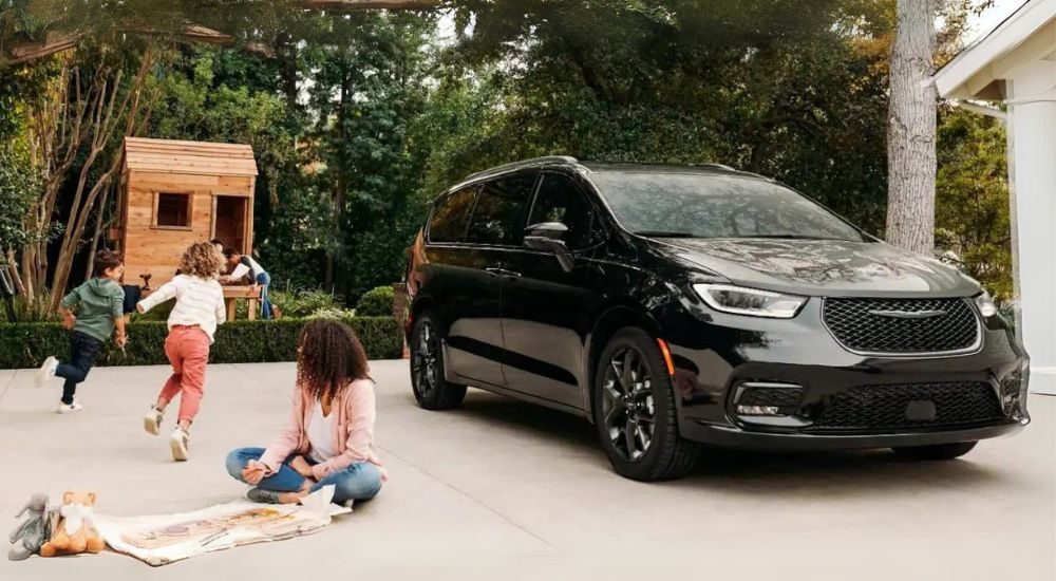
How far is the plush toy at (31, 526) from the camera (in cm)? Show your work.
Endpoints: (42, 493), (21, 560)
Actual size ≈ 29.3 cm
Size in pixels = sqrt((42 - 21)^2 + (560 - 493)^2) = 70 px
Focal length ≈ 1130 px
Depth = focal length * actual size / size in pixels = 1130 * 29.3 / 70 = 473.0 cm
